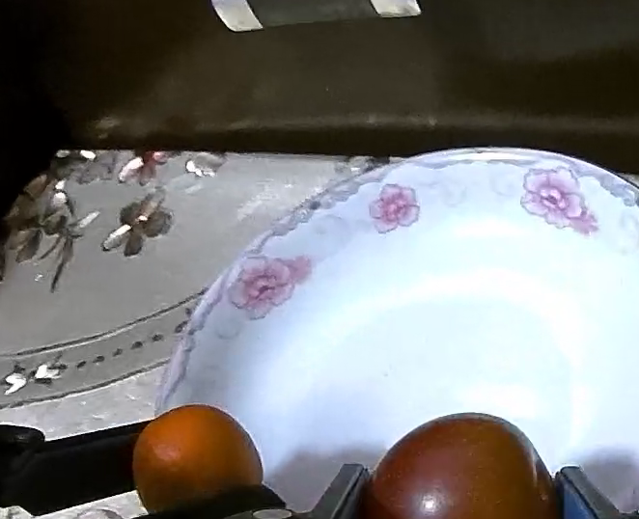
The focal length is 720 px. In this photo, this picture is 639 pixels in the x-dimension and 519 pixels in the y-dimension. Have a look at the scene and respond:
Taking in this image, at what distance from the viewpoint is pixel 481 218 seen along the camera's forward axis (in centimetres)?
25.9

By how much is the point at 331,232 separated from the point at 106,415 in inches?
4.74

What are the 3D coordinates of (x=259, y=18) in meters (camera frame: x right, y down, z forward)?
(-0.027, -0.096, 0.278)

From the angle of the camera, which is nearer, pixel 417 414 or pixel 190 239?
pixel 417 414

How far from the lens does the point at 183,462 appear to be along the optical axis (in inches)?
6.86

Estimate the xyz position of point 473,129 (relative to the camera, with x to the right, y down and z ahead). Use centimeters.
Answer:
(6.4, -5.5, 29.4)

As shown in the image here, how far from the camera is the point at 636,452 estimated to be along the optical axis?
0.579ft

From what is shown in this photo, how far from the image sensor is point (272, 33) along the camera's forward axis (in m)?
0.305

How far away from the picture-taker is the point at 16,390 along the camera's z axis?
318 millimetres

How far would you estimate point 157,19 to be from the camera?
1.079 ft

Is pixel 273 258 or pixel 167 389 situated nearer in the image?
pixel 167 389

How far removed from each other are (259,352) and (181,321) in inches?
2.43

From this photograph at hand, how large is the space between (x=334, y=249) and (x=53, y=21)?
220 mm

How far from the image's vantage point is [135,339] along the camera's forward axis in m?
0.310

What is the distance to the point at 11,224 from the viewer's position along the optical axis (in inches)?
16.55

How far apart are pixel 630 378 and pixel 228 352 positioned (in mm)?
139

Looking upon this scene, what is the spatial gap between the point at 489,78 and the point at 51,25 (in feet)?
0.807

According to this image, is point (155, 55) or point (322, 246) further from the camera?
point (155, 55)

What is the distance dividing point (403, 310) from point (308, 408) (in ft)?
0.162

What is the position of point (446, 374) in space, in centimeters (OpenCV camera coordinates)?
(4.1, 3.8, 23.1)

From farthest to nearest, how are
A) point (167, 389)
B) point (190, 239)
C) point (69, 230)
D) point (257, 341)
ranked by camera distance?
1. point (69, 230)
2. point (190, 239)
3. point (257, 341)
4. point (167, 389)

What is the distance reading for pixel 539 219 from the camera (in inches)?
9.65

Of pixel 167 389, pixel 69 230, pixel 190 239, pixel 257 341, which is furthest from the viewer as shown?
pixel 69 230
